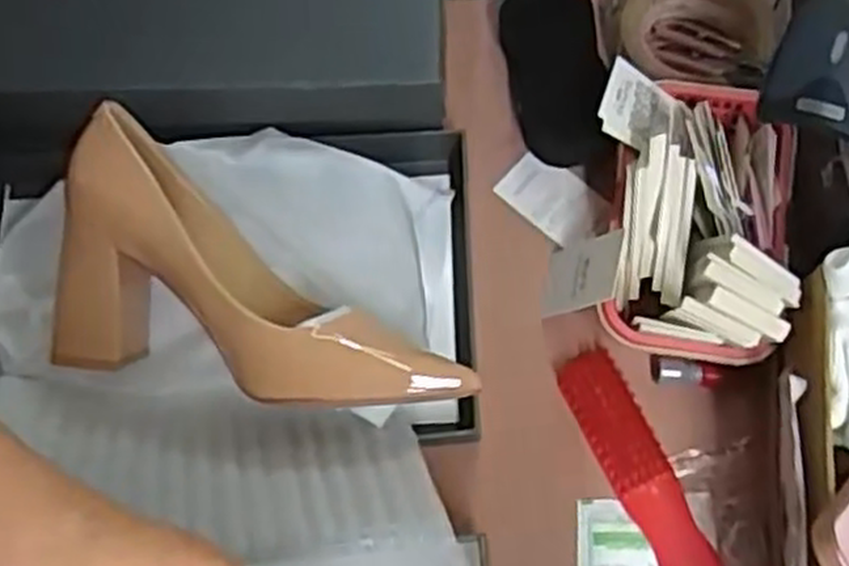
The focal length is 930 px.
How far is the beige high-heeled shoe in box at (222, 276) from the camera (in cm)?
50.9
